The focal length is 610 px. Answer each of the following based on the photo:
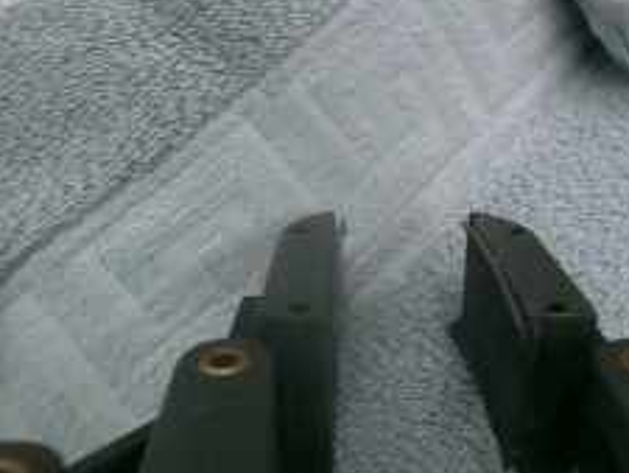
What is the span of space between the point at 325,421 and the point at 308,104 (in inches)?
2.62

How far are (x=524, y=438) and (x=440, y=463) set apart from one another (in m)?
0.021

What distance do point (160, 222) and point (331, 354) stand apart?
1.61 inches

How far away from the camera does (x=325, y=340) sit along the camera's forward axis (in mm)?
74

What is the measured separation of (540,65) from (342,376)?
0.319 feet

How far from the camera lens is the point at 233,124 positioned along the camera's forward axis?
0.114 meters

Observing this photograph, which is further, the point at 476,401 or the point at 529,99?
the point at 529,99

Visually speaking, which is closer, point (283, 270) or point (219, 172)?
point (283, 270)

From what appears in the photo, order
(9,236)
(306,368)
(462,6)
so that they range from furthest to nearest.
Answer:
1. (462,6)
2. (9,236)
3. (306,368)

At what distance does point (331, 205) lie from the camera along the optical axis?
11.5 cm

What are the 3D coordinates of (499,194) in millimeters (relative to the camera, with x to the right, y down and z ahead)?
(40, -9, 128)

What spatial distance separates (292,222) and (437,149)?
0.126ft

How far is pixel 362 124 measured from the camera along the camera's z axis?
0.123 meters

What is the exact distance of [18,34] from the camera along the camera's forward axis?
10.5cm

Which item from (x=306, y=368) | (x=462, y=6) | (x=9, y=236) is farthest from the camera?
(x=462, y=6)

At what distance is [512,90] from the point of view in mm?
143

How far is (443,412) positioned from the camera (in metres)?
0.096

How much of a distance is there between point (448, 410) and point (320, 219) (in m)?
0.037

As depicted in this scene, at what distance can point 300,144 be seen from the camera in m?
0.117

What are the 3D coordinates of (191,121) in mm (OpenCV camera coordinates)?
(-22, -21, 112)

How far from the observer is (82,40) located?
0.357 ft

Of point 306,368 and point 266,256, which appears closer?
point 306,368

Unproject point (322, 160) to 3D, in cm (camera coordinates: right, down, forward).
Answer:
(0.2, -1.5, 11.8)
